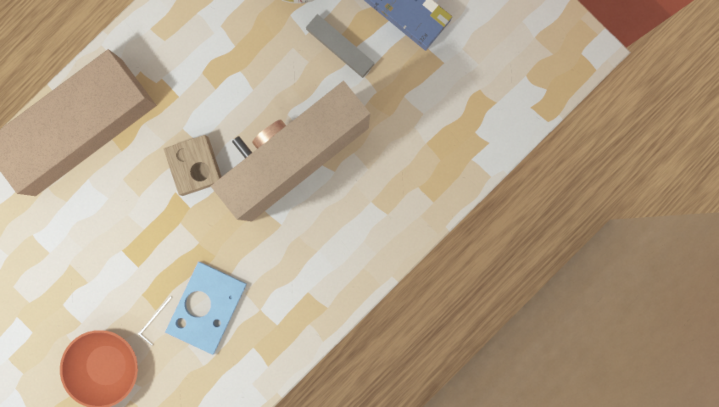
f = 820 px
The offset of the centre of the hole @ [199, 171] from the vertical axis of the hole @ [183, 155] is 3.0 centimetres.
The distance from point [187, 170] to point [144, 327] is 20.9 centimetres.
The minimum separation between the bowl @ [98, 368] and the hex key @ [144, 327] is 2.1 centimetres.
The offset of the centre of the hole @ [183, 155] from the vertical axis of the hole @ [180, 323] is 21.1 centimetres.
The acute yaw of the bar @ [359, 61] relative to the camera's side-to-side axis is 41 degrees.
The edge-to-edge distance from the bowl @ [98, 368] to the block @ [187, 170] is 18.7 centimetres.
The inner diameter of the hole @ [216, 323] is 1.0 centimetres.
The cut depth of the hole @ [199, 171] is 1.8 centimetres.
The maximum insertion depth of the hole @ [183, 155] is 0.4 centimetres.
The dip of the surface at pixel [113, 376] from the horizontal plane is 0 degrees.
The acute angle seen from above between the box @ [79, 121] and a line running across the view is 37 degrees.
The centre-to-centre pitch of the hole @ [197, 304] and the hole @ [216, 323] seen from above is 3.4 centimetres.
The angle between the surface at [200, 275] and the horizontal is 0 degrees.
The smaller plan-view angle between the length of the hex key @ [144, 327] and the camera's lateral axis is 50 degrees.
